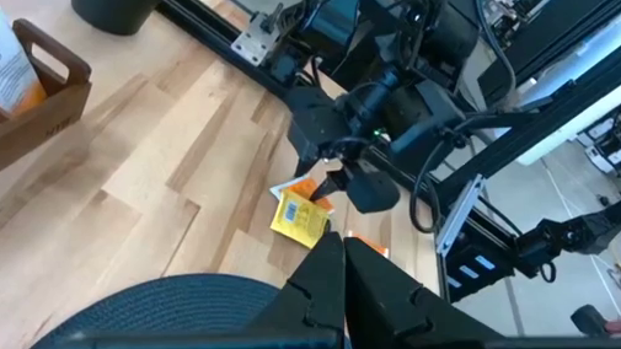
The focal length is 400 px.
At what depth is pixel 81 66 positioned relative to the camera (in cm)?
34.9

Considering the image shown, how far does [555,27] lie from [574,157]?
2552 mm

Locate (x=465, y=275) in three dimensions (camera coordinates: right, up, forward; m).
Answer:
(0.313, -0.205, 0.797)

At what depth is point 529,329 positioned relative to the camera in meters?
2.390

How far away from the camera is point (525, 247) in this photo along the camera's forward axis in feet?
2.548

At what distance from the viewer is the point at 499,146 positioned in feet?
2.101

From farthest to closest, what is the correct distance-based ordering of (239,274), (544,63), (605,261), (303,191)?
(605,261) → (544,63) → (303,191) → (239,274)

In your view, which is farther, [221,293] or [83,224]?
[221,293]

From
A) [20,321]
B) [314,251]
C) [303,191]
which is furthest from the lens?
[303,191]

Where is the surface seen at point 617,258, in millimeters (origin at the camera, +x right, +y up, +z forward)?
(3551, -973, 4524)

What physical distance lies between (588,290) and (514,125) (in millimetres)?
3647

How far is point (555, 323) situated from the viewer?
263.6 centimetres

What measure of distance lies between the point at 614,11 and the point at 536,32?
22.14 inches

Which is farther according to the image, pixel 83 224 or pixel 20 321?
pixel 83 224

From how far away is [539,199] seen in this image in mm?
3700

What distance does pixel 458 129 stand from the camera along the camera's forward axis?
0.377 meters

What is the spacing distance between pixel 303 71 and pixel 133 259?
44.5 cm

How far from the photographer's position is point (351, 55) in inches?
37.84

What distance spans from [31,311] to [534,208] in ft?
12.739

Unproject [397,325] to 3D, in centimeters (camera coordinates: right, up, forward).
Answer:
(1.4, -2.4, 6.2)

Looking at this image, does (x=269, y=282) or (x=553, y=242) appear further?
(x=553, y=242)

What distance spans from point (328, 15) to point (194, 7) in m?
0.230

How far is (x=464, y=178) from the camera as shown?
0.686 metres
